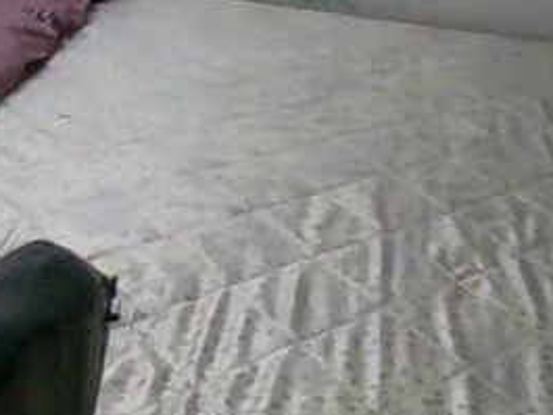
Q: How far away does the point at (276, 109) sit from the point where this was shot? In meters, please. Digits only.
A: 1.022
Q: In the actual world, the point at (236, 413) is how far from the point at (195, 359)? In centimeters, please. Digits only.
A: 6.5
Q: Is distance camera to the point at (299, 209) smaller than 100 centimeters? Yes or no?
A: Yes.
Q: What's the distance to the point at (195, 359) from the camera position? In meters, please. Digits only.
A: 0.638
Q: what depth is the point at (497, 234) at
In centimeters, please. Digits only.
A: 82.4
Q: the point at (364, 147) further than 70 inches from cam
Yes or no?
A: No.
